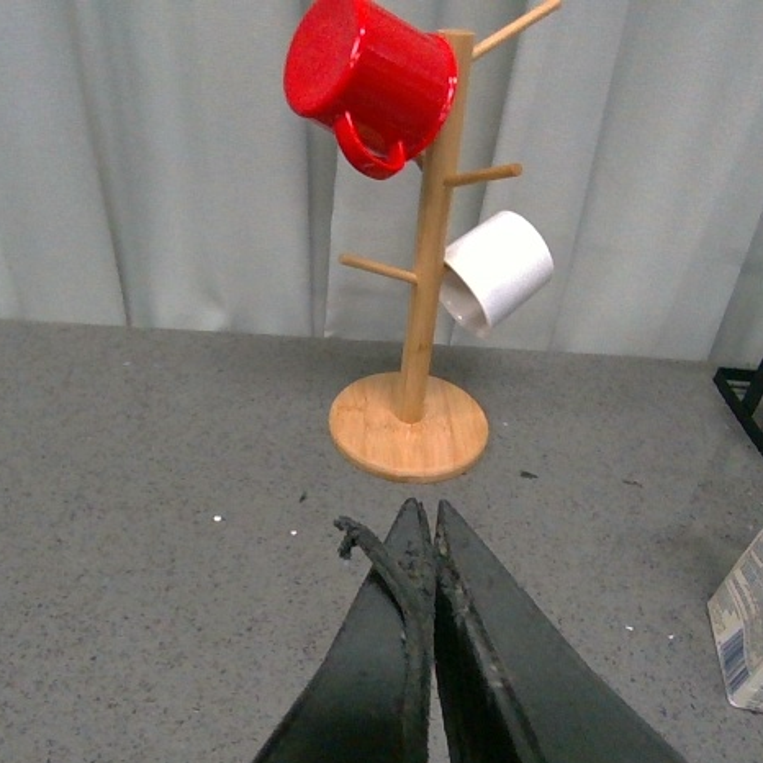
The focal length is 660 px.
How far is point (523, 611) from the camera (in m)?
0.074
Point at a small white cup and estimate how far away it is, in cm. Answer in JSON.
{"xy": [498, 262], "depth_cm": 44.6}
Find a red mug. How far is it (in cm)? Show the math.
Position in the image: (370, 77)
Opposite edges: (291, 49), (440, 124)
Span in the image = √((440 - 291)² + (124 - 49)²) = 167 px
Real span ≈ 8.9 cm
Depth = focal length · real span / span in the image = 660 · 8.9 / 167 = 35.2 cm
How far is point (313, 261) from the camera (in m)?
0.606
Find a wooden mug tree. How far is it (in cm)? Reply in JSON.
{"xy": [403, 424], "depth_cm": 52.2}
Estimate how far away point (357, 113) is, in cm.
33.5
